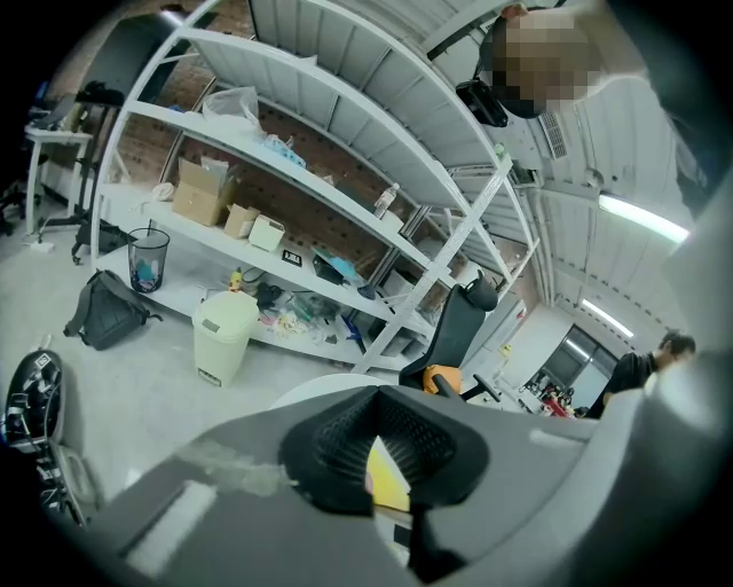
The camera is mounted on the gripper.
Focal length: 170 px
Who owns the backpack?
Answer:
The photo doesn't show who owns the backpack, so I can't tell.
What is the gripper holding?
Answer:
A yellow and white object is visible between the black gripper fingers, but it's unclear whether they are actually gripping it.
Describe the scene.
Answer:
This is an indoor workspace with a large white metal shelving unit against a brick wall, holding boxes, bags and other items. A dark backpack, a black mesh wastebasket and a pale bin are near the shelves, with a black office chair to the right. Two people are partly visible on the right side, and bright strip lights hang from the ceiling.
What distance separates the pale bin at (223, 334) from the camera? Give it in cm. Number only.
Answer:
49.5
